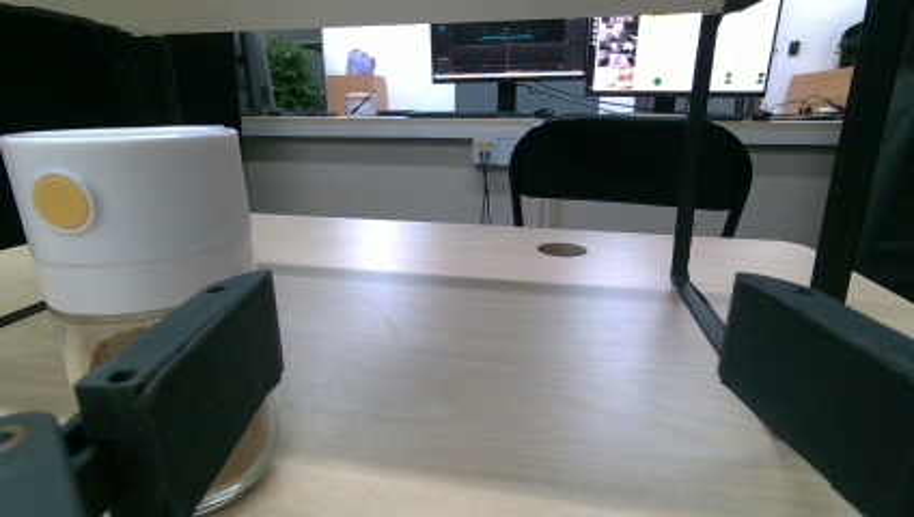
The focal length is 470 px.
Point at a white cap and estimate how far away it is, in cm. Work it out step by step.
Location: (132, 194)
Endpoints: (120, 131), (136, 311)
Apparent size = sqrt((136 - 120)**2 + (311 - 131)**2) = 181 px
Physical size ~ 4.9 cm
Distance from the camera = focal length * physical size / apparent size = 470 * 4.9 / 181 = 12.7 cm
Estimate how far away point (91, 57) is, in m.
1.315
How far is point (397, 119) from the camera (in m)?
1.564
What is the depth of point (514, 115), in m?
1.646
